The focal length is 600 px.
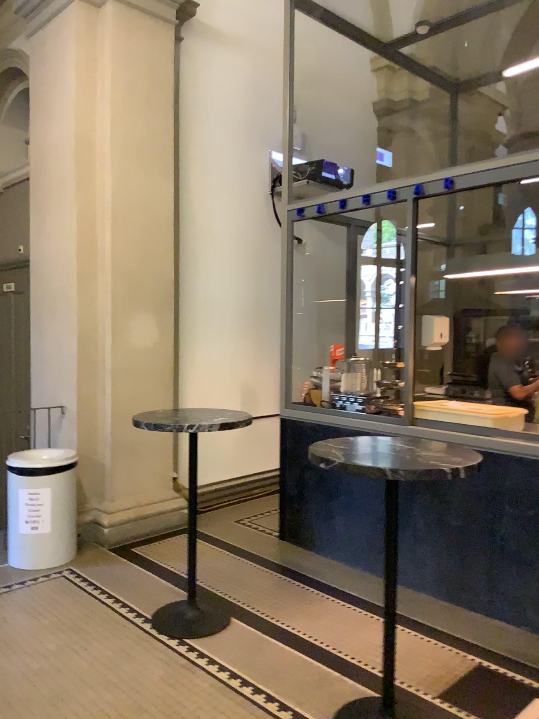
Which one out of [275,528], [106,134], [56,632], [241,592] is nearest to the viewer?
[56,632]

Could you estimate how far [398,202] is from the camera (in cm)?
375

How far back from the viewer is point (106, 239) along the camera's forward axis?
4363 mm

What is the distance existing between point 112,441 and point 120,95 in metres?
2.58

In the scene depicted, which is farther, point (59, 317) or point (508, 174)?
point (59, 317)

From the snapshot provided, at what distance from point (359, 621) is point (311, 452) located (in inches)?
56.7

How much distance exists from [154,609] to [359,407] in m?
1.87

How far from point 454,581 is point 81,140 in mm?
3965

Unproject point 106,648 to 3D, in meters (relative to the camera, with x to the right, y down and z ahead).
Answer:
(-0.79, 1.46, 2.93)

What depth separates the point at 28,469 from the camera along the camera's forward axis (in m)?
3.90

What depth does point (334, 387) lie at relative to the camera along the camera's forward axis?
4.53 meters

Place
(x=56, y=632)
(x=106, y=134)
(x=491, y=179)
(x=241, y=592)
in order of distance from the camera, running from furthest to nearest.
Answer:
1. (x=106, y=134)
2. (x=241, y=592)
3. (x=491, y=179)
4. (x=56, y=632)

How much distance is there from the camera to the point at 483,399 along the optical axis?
14.0ft

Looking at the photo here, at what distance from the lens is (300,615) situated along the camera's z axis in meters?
3.29

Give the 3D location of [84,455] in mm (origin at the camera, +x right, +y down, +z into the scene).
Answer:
(-1378, 773, 4465)

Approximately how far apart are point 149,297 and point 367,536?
2386 millimetres

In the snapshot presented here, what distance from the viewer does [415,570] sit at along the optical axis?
3633 millimetres

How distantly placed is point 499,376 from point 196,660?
2.96 metres

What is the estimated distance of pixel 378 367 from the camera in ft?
14.5

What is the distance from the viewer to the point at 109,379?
14.5 feet

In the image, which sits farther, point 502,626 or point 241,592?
point 241,592

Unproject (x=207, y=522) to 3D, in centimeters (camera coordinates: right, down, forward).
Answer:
(-49, 137, 479)
